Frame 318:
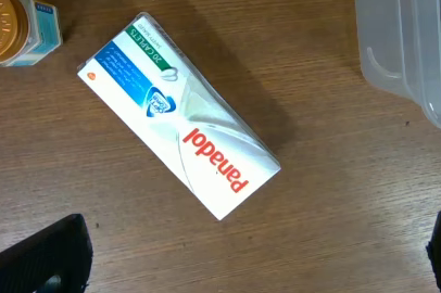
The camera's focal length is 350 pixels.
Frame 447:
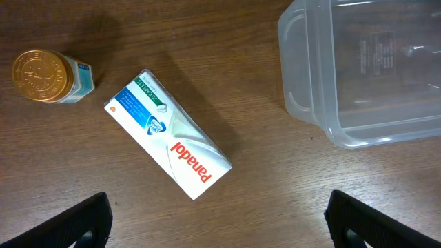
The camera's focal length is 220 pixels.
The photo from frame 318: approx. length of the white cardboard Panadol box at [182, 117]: 4.7 inches
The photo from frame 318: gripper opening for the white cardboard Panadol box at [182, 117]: 2.0 inches
